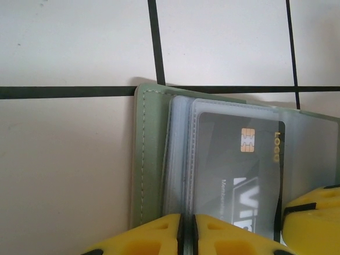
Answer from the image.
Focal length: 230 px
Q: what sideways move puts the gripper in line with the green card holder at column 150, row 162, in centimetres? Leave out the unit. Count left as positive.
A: 1.5
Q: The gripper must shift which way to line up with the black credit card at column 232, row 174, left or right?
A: right
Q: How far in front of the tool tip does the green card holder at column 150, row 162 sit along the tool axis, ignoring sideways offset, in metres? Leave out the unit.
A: 0.011
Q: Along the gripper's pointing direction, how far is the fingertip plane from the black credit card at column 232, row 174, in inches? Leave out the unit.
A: 0.7
